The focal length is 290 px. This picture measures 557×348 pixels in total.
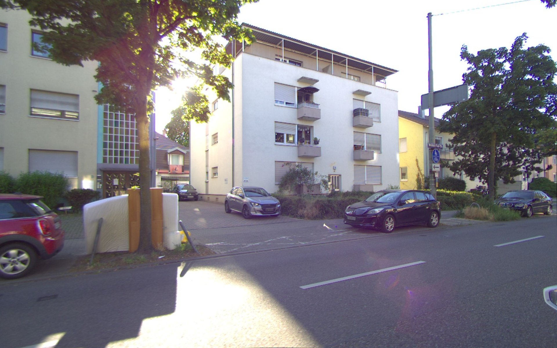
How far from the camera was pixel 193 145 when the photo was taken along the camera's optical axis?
30595 millimetres

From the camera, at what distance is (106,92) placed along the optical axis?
812cm

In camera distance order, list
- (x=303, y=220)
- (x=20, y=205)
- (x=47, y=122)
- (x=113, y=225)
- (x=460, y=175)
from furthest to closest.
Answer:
(x=460, y=175) → (x=47, y=122) → (x=303, y=220) → (x=113, y=225) → (x=20, y=205)

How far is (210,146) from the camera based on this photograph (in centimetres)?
2536

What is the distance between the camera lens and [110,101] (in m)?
9.45

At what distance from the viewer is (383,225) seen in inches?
389

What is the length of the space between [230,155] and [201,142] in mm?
8040

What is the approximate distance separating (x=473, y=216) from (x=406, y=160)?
18665 mm

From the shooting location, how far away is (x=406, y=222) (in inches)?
414

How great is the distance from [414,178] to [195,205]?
23425 mm

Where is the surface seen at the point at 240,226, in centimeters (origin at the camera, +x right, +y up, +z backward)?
(-153, -184, -1091)

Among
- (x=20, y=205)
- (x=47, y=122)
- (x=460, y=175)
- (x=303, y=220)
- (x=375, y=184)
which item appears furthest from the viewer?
(x=460, y=175)

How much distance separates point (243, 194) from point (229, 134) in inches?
340

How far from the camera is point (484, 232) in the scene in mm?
9273

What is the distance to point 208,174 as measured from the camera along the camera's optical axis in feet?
84.9

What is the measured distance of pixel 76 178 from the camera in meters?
14.3

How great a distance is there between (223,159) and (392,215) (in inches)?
597

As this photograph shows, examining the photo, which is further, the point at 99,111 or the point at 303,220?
the point at 99,111

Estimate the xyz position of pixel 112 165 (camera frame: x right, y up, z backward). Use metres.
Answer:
(-8.87, 0.56, -15.11)

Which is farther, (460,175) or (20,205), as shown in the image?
(460,175)

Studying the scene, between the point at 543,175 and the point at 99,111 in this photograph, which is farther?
the point at 543,175

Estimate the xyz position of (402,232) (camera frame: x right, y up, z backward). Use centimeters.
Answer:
(410, -182, -963)

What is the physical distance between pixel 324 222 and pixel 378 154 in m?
16.9
